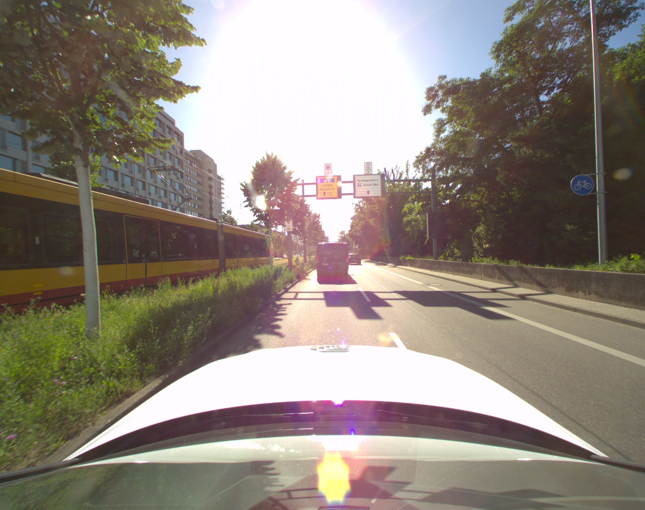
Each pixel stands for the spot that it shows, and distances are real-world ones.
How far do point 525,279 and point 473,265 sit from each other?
131 inches

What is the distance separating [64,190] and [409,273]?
16.4m

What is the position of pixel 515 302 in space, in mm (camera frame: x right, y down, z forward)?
(5570, 1421, 7133)

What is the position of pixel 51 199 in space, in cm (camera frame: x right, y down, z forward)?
(-667, -128, 584)

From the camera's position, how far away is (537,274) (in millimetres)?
8439

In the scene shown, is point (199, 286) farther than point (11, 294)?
Yes

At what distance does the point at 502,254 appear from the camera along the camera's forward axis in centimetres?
1205

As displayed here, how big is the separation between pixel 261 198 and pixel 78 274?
765 cm

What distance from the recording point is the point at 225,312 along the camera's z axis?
4.51m

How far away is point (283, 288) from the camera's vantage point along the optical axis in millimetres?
9547

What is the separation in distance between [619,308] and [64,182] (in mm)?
14780

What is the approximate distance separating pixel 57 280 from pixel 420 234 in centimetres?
2555

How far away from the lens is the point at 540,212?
10188mm

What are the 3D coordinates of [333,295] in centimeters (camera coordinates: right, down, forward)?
(22, 147, 863)

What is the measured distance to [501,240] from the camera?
476 inches

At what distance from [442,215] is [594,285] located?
11836mm

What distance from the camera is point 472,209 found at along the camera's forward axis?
17388 millimetres

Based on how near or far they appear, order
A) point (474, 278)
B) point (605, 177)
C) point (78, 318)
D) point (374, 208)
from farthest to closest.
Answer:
1. point (374, 208)
2. point (474, 278)
3. point (605, 177)
4. point (78, 318)

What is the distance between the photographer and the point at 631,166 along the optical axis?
24.2 feet

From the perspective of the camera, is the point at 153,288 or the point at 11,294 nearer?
the point at 11,294

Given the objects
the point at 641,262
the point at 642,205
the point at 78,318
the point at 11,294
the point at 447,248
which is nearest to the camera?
the point at 78,318

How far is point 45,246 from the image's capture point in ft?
19.5

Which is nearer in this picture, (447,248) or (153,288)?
(153,288)
